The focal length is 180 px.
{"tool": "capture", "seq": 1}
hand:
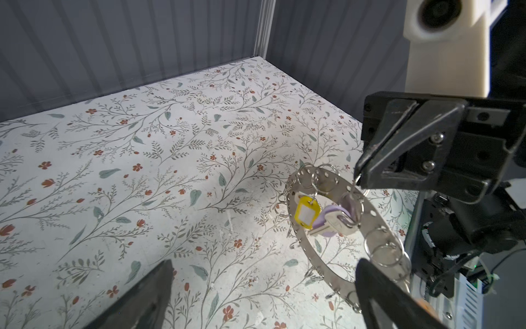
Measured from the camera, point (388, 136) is 0.135 meters away.
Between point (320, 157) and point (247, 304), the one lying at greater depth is point (320, 157).
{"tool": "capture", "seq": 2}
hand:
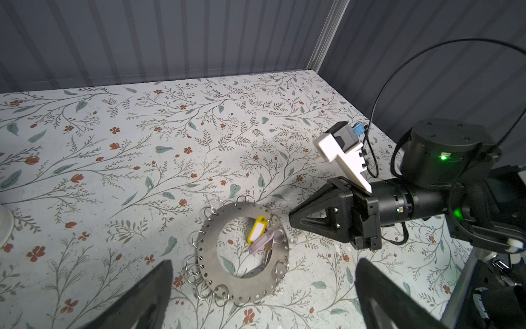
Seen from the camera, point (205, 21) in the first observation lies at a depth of 0.567 meters.
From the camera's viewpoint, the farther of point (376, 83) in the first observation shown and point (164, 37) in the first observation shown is point (376, 83) in the first observation shown.
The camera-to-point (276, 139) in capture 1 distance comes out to 0.487 meters.
